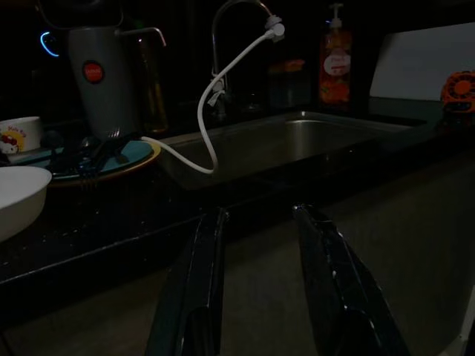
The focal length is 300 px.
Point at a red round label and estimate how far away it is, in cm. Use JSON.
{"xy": [93, 72], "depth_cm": 61.2}
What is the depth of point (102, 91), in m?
0.63
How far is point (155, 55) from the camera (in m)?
0.71
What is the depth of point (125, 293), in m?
0.33
